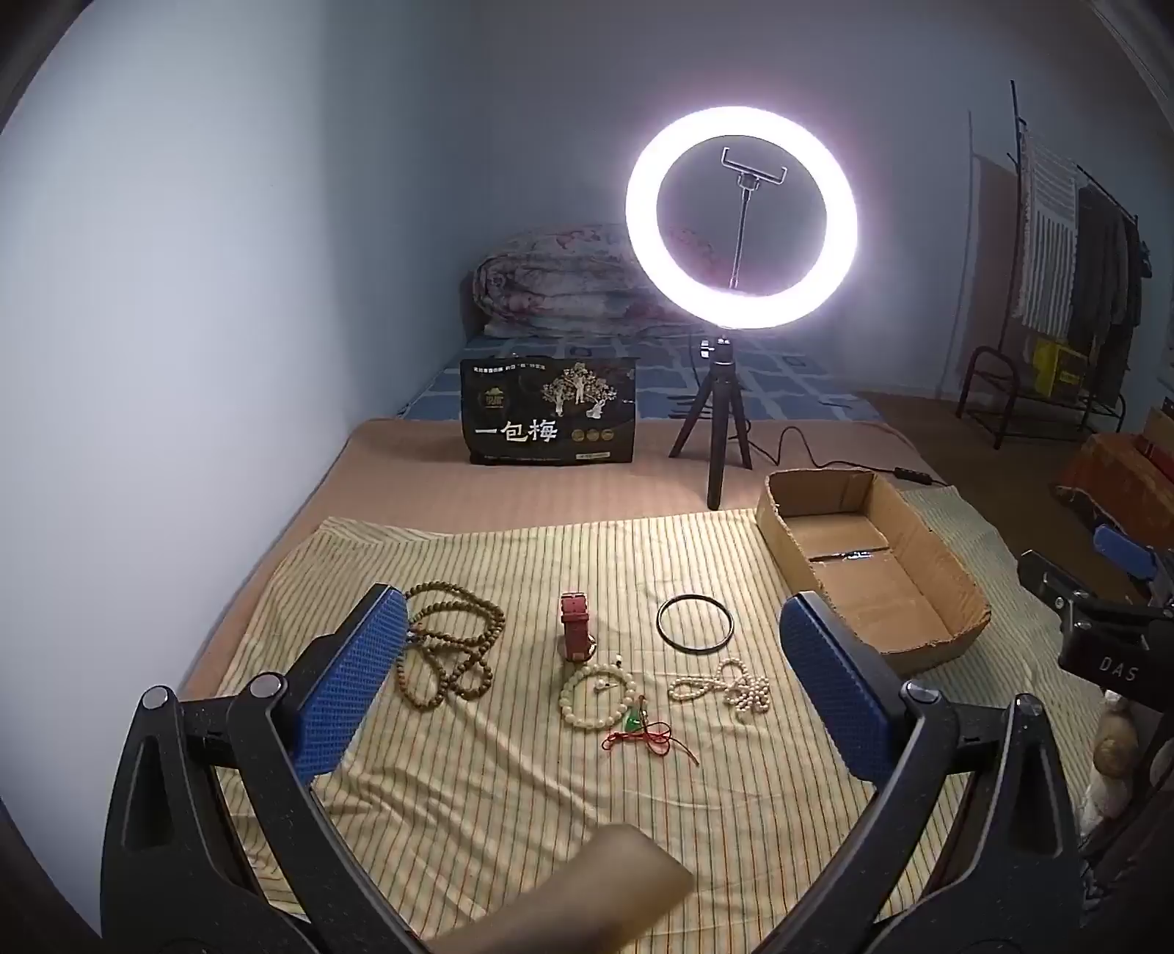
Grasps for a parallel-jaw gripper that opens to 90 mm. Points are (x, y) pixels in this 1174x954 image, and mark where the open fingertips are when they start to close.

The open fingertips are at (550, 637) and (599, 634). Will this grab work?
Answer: Yes

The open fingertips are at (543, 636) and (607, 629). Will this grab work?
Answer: Yes

